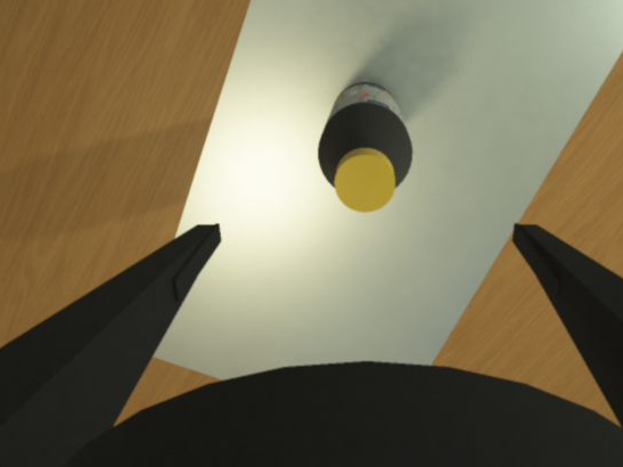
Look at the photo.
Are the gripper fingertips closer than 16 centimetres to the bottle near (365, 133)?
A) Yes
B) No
A
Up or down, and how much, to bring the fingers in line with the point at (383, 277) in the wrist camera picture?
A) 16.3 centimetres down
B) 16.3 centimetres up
A
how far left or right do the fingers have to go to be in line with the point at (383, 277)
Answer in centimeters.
1.7 centimetres right
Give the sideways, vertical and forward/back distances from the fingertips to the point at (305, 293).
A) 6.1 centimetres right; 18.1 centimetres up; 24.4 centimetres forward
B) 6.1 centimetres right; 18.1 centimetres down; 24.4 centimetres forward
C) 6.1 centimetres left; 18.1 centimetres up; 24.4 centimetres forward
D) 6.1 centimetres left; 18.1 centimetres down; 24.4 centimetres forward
D
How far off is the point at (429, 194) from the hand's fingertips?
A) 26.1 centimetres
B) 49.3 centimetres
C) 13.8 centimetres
A
